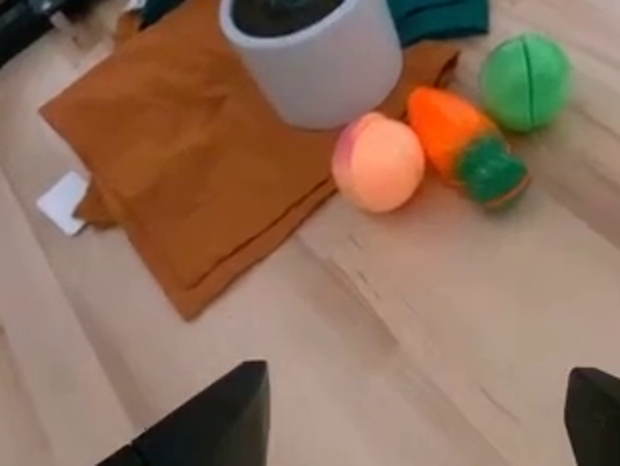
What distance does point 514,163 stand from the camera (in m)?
0.33

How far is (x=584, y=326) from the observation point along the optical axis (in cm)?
29.5

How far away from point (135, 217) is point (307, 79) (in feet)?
0.46

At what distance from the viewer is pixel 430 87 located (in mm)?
401

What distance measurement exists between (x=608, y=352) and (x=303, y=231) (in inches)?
7.13

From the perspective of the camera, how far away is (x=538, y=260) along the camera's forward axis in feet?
1.06

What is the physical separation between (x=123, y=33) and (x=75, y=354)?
28.4 centimetres

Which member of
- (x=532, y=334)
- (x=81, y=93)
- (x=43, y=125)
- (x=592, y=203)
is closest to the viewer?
(x=532, y=334)

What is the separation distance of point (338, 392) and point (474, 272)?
9.3 centimetres

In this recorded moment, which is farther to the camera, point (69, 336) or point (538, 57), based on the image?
point (69, 336)

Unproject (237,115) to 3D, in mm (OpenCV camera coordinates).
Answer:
(-48, -79, 454)

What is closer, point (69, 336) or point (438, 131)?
point (438, 131)

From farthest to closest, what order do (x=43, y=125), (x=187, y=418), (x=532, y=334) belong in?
(x=43, y=125), (x=532, y=334), (x=187, y=418)

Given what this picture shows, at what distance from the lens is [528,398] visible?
0.29 meters

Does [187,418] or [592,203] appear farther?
[592,203]

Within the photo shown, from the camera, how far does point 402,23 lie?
0.44 meters

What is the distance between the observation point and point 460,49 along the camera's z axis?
0.42 m

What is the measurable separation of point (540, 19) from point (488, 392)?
0.25 meters

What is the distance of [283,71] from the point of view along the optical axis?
0.39 meters

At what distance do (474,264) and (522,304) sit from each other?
0.112 feet

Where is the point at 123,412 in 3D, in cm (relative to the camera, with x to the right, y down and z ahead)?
(-10.4, 10.1, 36.4)

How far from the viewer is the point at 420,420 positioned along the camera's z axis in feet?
0.98

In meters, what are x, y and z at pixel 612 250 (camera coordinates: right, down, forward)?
(0.149, 0.008, 0.310)
